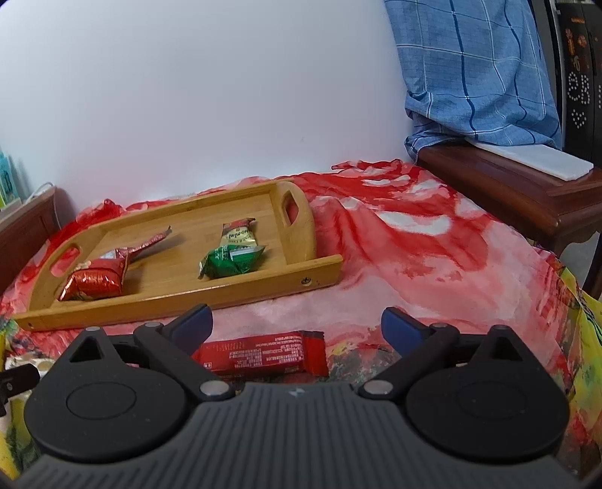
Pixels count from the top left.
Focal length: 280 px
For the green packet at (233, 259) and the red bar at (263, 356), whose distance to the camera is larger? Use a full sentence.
Comparing the red bar at (263, 356) and the green packet at (233, 259), the more distant object is the green packet.
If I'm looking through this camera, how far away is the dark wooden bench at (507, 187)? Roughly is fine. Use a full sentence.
The dark wooden bench at (507, 187) appears at a camera distance of 13 inches.
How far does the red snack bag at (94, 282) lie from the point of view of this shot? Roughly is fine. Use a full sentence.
The distance from the camera to the red snack bag at (94, 282) is 9 inches.
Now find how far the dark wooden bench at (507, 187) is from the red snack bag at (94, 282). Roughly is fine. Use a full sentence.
The red snack bag at (94, 282) and the dark wooden bench at (507, 187) are 21 inches apart.
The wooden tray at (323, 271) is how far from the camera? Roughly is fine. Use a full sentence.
The distance between the camera and the wooden tray at (323, 271) comes out to 9 inches.
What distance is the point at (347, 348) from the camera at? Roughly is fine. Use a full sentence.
The point at (347, 348) is at a depth of 7 inches.
